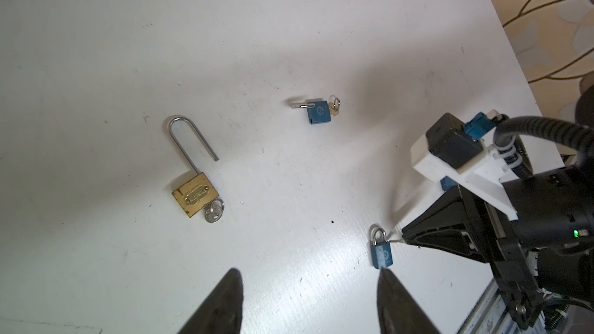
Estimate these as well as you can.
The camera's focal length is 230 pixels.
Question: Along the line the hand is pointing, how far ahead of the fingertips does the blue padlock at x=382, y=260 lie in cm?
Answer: about 12.8 cm

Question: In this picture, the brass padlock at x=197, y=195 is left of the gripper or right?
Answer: left

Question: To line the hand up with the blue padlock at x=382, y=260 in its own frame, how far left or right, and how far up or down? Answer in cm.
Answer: right 8.7 cm, down 14.4 cm

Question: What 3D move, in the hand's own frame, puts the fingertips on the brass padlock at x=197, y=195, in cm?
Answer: left 9.9 cm, down 3.9 cm, forward 10.8 cm

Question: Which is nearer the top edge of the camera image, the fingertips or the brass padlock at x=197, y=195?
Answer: the brass padlock at x=197, y=195

